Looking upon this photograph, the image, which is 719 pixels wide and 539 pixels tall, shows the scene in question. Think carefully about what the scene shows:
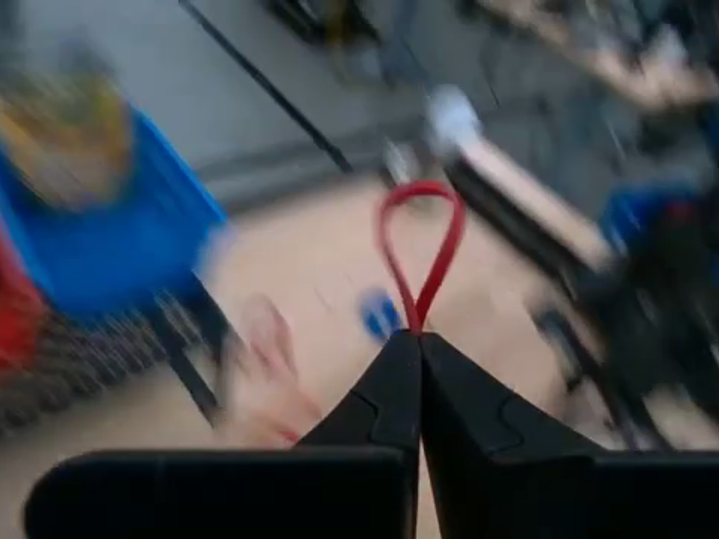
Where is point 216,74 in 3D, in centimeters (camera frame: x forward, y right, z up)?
(247.4, -72.1, 98.8)

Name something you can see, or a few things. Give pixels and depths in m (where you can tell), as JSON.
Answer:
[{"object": "blue basket", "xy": [101, 216], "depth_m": 0.369}, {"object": "red rubber band", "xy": [418, 246]}]

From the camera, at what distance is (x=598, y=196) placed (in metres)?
2.461

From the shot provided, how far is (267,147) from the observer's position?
7.079 feet

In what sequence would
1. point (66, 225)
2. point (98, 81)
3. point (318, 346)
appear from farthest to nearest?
point (318, 346)
point (66, 225)
point (98, 81)

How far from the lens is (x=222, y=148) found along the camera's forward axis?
81.86 inches

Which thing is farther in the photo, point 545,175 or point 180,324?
point 545,175

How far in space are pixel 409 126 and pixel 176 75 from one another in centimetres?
119.3

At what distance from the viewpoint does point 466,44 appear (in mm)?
3024

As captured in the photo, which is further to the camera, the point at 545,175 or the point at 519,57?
the point at 519,57

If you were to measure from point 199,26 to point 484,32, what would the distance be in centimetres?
169.0

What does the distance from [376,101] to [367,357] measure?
7.952 ft

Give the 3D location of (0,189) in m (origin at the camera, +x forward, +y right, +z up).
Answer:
(0.314, -0.229, 0.051)

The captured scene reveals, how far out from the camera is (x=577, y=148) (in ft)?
9.144

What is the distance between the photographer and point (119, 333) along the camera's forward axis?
0.311 meters

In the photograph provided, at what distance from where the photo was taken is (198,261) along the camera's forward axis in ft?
1.091

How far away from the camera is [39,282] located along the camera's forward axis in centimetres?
25.9

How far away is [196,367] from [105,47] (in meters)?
2.491
